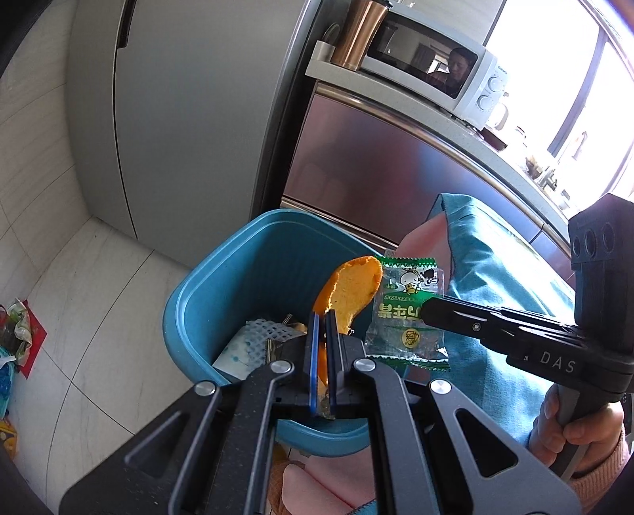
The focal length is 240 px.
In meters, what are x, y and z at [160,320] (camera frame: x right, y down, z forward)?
(-0.571, 0.231, 0.721)

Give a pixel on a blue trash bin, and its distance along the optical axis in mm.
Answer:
(222,273), 210 mm

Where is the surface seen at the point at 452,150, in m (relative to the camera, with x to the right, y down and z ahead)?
(0.294, -0.233, 0.446)

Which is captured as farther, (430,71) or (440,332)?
(430,71)

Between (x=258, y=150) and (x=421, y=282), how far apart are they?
0.436 metres

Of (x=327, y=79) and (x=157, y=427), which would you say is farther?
(x=327, y=79)

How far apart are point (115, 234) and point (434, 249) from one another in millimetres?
1236

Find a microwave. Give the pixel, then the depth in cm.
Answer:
(428, 75), 47.4 cm

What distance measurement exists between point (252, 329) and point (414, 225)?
19.28 inches

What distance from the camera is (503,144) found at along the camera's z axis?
1.864 feet

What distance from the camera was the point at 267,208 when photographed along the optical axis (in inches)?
27.01

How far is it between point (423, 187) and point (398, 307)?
46.7 cm

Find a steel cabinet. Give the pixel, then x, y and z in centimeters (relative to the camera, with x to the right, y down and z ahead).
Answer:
(396, 174), at (17.8, -18.9, 52.6)

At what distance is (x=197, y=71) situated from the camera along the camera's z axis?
0.343 meters

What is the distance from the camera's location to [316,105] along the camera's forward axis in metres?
0.455

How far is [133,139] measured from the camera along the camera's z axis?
1.563 feet

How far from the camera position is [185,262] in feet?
2.691

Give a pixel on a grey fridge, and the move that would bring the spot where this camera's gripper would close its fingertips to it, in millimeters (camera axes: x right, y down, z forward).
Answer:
(178,118), offset (-324, -351, 296)

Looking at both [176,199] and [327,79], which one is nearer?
[327,79]

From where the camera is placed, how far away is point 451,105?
501 mm

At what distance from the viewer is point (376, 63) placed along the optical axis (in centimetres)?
49.8

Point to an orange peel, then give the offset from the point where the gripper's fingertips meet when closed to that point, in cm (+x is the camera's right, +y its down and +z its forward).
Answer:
[349, 288], offset (1.7, -1.6, 0.4)
